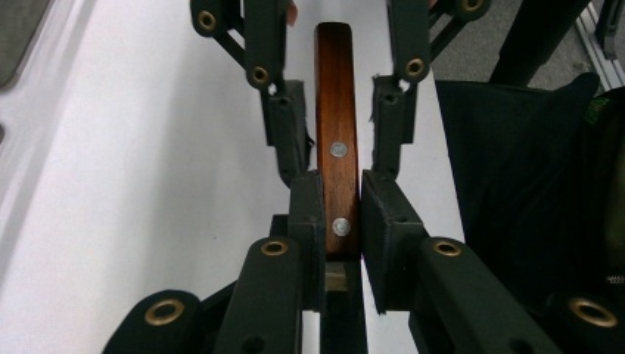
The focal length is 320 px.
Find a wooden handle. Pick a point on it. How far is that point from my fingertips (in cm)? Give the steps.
Where the fingertips would meet: at (339, 198), depth ≈ 11.4 cm
Wooden handle: at (336, 148), depth ≈ 9.9 cm
Ahead = object depth − fingertip depth = 9.9 − 11.4 = -1.5 cm
Right of the fingertips ≈ -0.2 cm
Down from the fingertips ≈ -1.6 cm
Distance = √(ahead² + right² + down²) = √((-1.5)² + (-0.2)² + (-1.6)²) = 2.2 cm
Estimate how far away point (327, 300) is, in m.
0.085
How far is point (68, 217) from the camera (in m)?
0.175
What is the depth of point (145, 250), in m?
0.168
